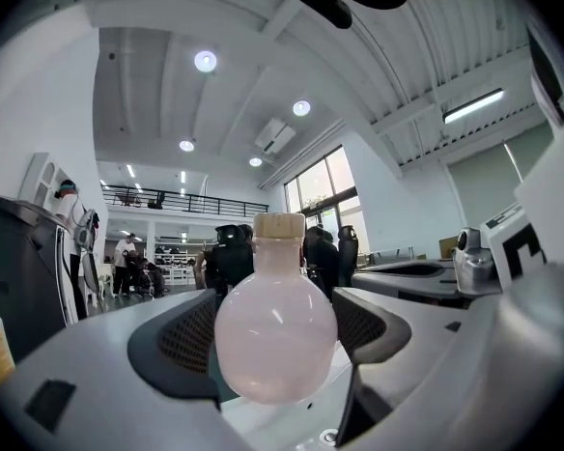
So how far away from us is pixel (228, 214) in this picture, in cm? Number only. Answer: 604.1
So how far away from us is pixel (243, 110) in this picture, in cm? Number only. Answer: 402.7
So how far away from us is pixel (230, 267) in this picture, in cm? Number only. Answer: 119.3
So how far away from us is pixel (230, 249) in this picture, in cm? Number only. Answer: 119.9
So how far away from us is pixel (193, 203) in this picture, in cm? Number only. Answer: 538.4
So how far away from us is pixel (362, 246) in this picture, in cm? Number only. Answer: 389.4
